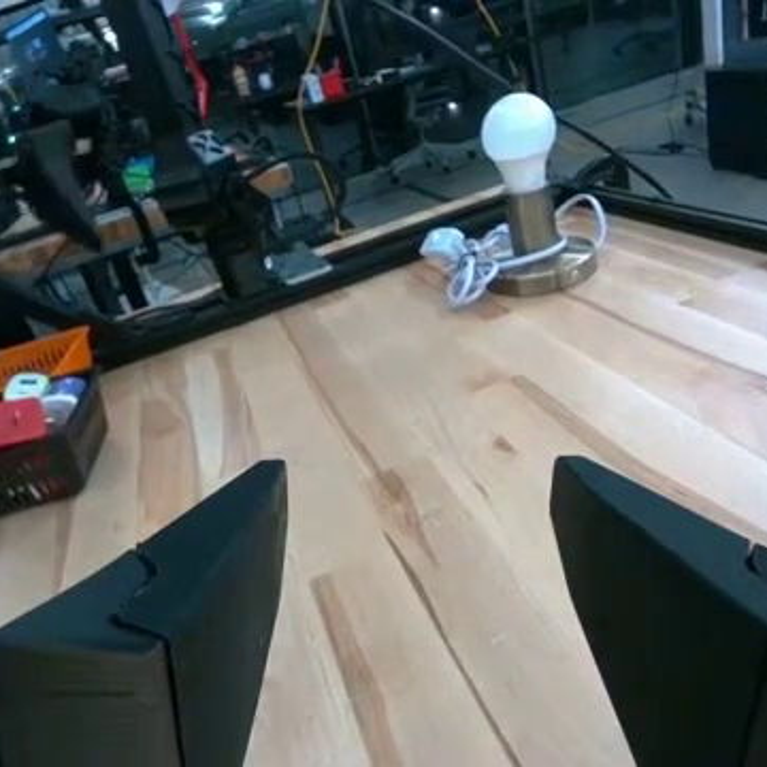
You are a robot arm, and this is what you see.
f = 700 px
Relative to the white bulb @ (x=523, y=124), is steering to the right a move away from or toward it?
toward
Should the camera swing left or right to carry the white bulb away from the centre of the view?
left
